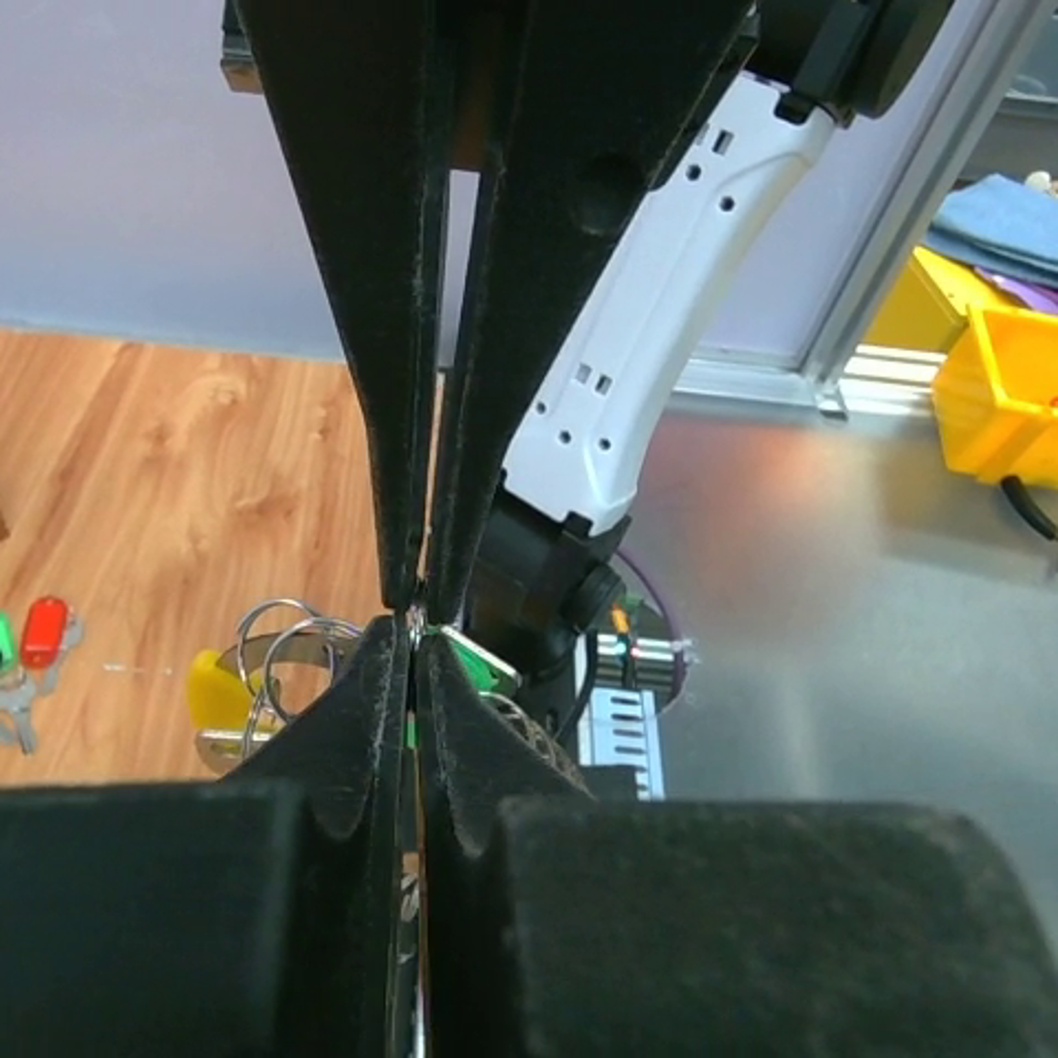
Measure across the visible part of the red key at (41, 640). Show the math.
Physical size ≈ 4.7 cm
Edge pixels: (34, 670), (52, 597)
Size in pixels = √((52 - 34)² + (670 - 597)²) = 75 px
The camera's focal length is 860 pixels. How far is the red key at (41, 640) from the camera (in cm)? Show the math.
Depth = focal length · physical size / size in pixels = 860 · 4.7 / 75 = 53.9 cm
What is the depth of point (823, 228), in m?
0.637
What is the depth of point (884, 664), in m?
0.550
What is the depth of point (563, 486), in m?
0.404
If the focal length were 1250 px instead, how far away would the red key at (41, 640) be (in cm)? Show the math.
Depth = focal length · physical size / size in pixels = 1250 · 4.7 / 75 = 78.3 cm
